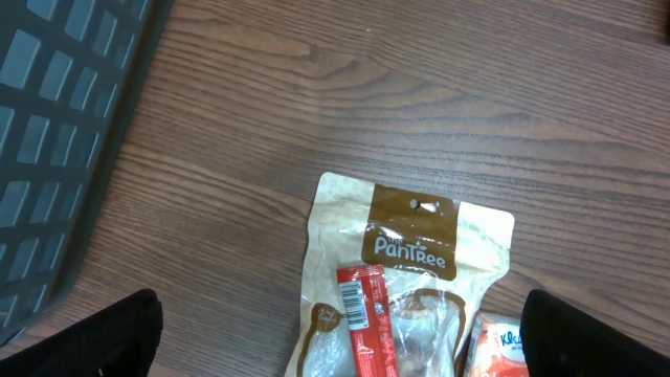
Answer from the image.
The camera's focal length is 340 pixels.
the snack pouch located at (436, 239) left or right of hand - Right
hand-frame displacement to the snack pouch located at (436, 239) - Right: 0.076 m, down: 0.075 m, forward: 0.144 m
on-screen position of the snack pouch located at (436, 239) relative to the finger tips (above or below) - Above
